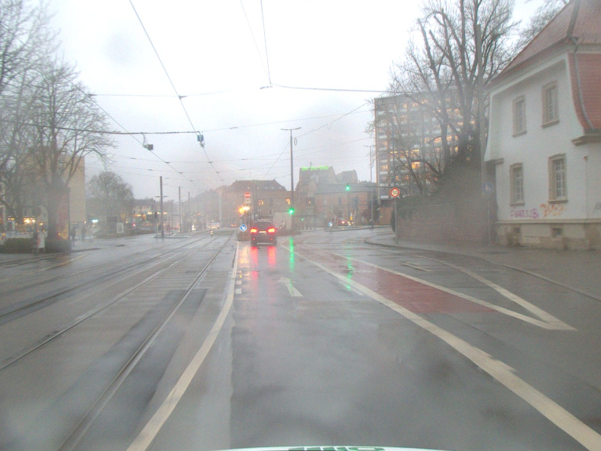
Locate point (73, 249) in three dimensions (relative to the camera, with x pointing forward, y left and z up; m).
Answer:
(42.56, 15.90, -1.58)

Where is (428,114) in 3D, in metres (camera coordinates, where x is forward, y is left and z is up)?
(43.10, -9.11, 7.55)

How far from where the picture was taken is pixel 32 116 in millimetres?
30495

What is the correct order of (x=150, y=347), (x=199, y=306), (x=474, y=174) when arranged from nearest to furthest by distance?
(x=150, y=347) < (x=199, y=306) < (x=474, y=174)

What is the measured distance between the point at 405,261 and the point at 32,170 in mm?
26090

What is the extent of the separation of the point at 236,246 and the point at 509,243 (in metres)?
29.4

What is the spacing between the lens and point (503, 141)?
103 ft

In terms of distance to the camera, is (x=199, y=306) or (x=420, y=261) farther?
(x=420, y=261)

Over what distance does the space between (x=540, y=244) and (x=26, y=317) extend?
2324 centimetres

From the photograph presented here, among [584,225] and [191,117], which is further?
[191,117]

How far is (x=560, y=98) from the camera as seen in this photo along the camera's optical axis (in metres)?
25.7

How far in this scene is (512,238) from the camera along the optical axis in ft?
98.5

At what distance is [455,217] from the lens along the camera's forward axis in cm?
3581

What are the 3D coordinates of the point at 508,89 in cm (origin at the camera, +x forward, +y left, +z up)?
(3032, -1045, 649)

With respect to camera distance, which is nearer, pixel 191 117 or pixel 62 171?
pixel 191 117

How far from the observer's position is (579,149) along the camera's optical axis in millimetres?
24337

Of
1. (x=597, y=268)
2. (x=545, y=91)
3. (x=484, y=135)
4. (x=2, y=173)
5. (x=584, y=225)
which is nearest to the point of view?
(x=597, y=268)

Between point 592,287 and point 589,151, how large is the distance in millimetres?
11452

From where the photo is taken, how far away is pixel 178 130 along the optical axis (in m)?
31.3

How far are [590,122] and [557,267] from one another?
788 centimetres

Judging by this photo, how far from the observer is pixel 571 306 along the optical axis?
11377 millimetres

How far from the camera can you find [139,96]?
3067cm

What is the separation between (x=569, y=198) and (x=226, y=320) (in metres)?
20.1
